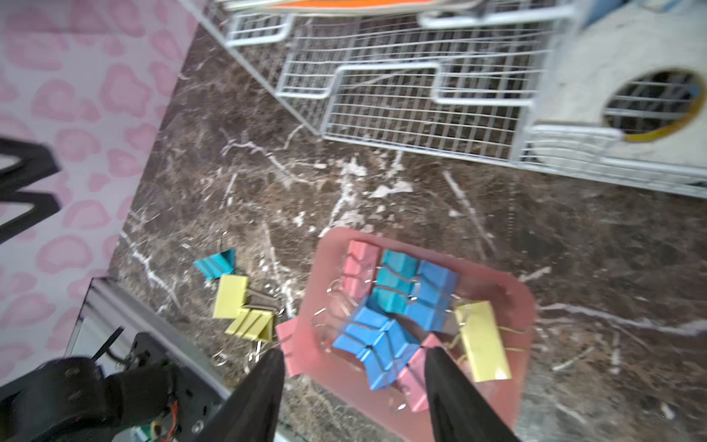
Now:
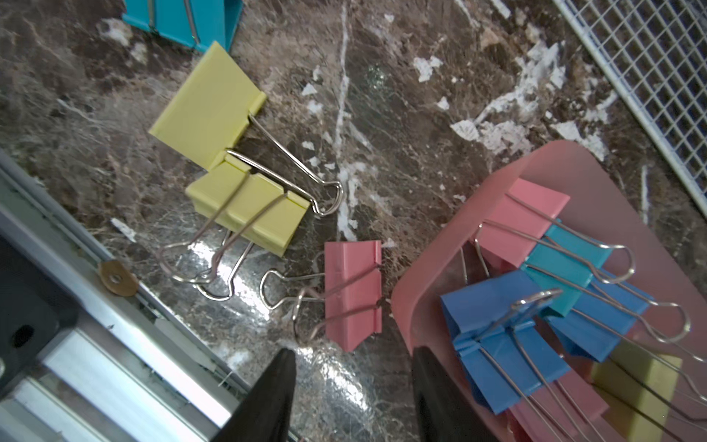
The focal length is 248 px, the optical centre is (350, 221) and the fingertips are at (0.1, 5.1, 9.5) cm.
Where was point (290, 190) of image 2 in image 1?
[263, 310]
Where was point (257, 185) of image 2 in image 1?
[251, 315]
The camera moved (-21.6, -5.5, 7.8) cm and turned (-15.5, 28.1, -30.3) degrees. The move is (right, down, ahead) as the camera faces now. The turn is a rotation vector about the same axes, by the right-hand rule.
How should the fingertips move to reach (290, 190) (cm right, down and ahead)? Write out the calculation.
Same point in image 1: (263, 310)
Lens distortion: small
Corrected for the turn = (263, 310) rotated by (15.5, -28.1, 30.3) degrees = (61, 146)
Disparity in x = 61 − 290 = -229 px
Pixels from centre = 61 − 350 = -289 px
Depth = (focal length × move right − pixels from centre × move ahead) / disparity = (248 × (-21.6) − (-289) × 7.8) / (-229) = (-5356.8 − (-2254.2)) / (-229) = -3102.6 / (-229) = 13.5 cm
Right of the camera = (x − centre x) × depth / focal length = (290 − 350) × 13.5 / 248 = -3.3 cm
Down from the camera = (y − centre y) × depth / focal length = (190 − 221) × 13.5 / 248 = -1.7 cm
Offset = (right, down, depth) − fingertips = (-3.3, -1.7, 13.5) − (0.1, 5.1, 9.5) = (-3.4, -6.8, 4.0) cm
Is that point where the fingertips would close? no
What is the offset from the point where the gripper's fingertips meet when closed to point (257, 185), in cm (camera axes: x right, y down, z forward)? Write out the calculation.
Same point in image 1: (251, 315)
Lens distortion: small
Corrected for the turn = (251, 315) rotated by (15.5, -28.1, 30.3) degrees = (35, 143)
Disparity in x = 35 − 257 = -222 px
Pixels from centre = 35 − 350 = -315 px
Depth = (focal length × move right − pixels from centre × move ahead) / disparity = (248 × (-21.6) − (-315) × 7.8) / (-222) = (-5356.8 − (-2457)) / (-222) = -2899.8 / (-222) = 13.1 cm
Right of the camera = (x − centre x) × depth / focal length = (257 − 350) × 13.1 / 248 = -4.9 cm
Down from the camera = (y − centre y) × depth / focal length = (185 − 221) × 13.1 / 248 = -1.9 cm
Offset = (right, down, depth) − fingertips = (-4.9, -1.9, 13.1) − (0.1, 5.1, 9.5) = (-5.0, -7.0, 3.6) cm
Is that point where the fingertips would close? no
